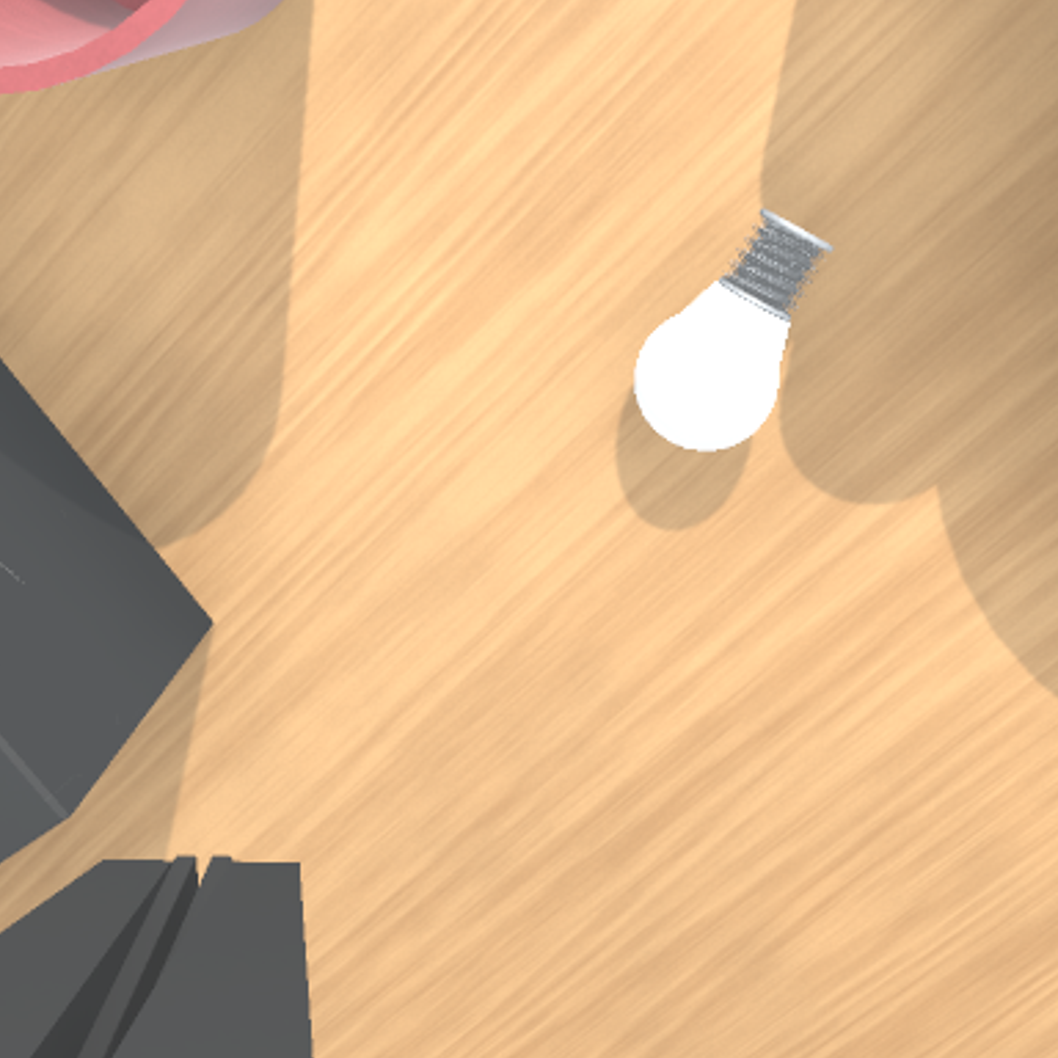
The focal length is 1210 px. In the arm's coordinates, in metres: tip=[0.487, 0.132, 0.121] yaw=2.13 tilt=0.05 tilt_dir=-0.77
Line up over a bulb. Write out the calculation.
Bulb: pixel (725, 345)
Going straight down, the gripper lands at: (442, 432)
Gap right in the image ≈ 0.048 m
Gap up in the image ≈ 0.021 m
Image right, in the arm's axes = (cos(yaw), sin(yaw)) = (cos(2.13), sin(2.13)) = (-0.531, 0.848)
Image up, in the arm's axes = (-sin(yaw), cos(yaw)) = (-0.848, -0.531)
Move = gap right × image right + gap up × image up = 0.048 × (-0.531, 0.848) + 0.021 × (-0.848, -0.531) = (-0.043, 0.030) m
New position = tip + move = (0.487, 0.132) + (-0.043, 0.030) = (0.444, 0.162) m
Length of the move = √((-0.043)² + 0.030²) = 0.052 m
Lined up before the move (within 0.02 m)? 0.052 ≥ 0.02, so no
